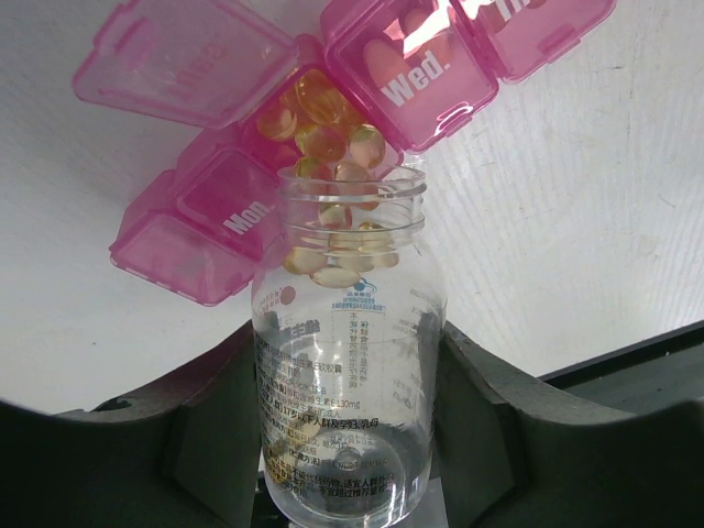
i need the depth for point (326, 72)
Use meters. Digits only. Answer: 0.094
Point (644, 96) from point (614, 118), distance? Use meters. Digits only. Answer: 0.010
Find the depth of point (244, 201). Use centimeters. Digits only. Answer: 11.7
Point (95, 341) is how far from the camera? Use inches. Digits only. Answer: 7.5
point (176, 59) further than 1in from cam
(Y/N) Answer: Y
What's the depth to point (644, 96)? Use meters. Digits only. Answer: 0.139
